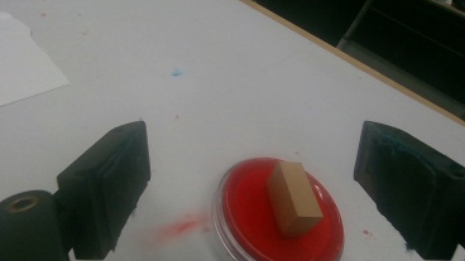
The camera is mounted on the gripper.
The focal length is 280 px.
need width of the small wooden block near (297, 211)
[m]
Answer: About 0.024 meters.
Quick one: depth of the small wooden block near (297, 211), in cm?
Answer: About 13.4 centimeters.
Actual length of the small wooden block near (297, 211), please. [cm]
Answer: About 3.8 centimeters.
